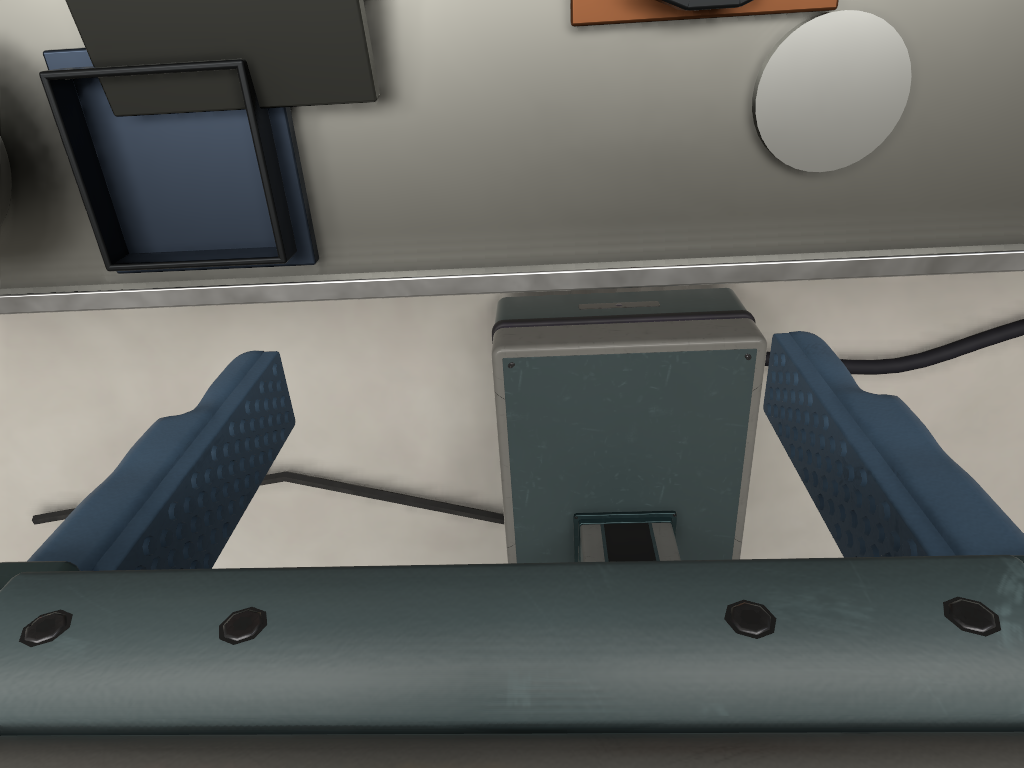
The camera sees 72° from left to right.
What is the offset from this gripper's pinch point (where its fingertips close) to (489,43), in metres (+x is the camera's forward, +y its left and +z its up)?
(0.257, 0.016, 0.202)

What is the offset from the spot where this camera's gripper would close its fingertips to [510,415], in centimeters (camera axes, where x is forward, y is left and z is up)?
(99.7, 0.5, -5.3)

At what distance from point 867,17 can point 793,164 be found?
8.6 centimetres

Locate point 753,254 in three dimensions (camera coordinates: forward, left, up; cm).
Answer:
(47.7, -16.4, 8.8)

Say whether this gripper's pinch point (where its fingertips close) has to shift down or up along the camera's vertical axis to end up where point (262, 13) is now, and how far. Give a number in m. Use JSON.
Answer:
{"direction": "up", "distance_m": 0.201}

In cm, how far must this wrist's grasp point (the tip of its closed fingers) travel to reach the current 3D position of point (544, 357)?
94.7

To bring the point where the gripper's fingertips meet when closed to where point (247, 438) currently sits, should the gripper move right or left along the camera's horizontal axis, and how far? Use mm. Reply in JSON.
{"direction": "left", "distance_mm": 56}

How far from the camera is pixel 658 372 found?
3.658 ft

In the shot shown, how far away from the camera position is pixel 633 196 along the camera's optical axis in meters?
0.461

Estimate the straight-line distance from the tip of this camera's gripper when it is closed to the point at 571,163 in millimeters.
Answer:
323

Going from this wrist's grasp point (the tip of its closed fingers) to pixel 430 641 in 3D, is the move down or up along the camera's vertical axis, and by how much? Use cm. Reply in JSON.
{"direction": "down", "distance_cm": 2.6}

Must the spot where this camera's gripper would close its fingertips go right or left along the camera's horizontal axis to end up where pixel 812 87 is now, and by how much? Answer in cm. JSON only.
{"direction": "right", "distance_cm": 17.6}

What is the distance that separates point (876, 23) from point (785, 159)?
8.4 centimetres

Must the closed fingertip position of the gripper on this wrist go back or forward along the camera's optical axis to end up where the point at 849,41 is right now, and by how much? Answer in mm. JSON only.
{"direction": "forward", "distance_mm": 243}

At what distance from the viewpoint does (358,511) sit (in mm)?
1586

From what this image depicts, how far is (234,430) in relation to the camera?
0.136m

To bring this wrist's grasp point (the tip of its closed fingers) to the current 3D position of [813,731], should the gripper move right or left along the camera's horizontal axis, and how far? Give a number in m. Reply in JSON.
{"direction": "right", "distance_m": 0.023}

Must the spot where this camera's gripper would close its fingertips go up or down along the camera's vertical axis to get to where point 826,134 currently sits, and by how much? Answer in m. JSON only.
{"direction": "up", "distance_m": 0.152}

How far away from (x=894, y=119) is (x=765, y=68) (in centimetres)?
8.7

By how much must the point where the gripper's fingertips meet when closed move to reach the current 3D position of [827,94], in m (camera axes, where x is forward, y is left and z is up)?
(0.257, -0.186, 0.172)
